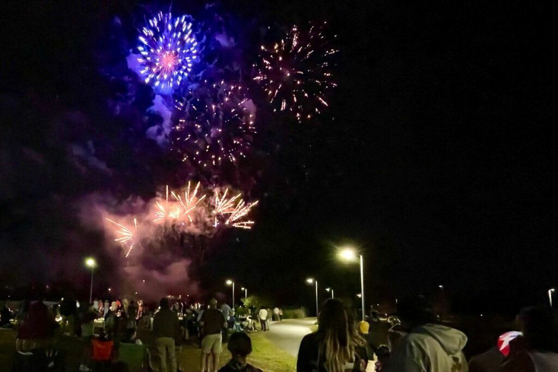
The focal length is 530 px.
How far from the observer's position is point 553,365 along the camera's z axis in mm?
3285

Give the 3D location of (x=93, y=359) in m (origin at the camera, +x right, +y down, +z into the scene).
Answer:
(-3.17, 2.97, 9.01)

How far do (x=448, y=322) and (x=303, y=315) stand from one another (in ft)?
152

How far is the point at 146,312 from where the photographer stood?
87.9 feet

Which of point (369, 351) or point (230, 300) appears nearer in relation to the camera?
point (369, 351)

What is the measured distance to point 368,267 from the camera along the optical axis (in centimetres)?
6906

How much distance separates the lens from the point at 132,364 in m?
9.94

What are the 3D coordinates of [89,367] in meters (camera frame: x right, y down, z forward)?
(-3.58, 3.43, 9.95)

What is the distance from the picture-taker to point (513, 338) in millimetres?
4496

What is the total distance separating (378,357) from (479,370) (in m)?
2.90

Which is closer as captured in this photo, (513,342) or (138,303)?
(513,342)

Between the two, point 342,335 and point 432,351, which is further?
point 342,335

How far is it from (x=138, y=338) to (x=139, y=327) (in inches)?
301

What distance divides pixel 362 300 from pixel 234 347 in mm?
13660

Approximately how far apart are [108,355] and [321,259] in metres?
59.2

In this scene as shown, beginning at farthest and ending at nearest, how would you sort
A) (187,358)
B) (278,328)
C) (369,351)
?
1. (278,328)
2. (187,358)
3. (369,351)

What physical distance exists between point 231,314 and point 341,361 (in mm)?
20192

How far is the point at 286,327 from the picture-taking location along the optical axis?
32.0 meters

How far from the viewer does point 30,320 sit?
33.9ft

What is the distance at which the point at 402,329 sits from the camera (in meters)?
3.73

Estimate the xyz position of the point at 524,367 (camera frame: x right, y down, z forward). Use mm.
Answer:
(1519, 1126, 3268)

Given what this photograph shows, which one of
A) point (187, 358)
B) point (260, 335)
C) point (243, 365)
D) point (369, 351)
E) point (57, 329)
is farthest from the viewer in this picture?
point (260, 335)

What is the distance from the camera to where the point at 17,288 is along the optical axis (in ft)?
176
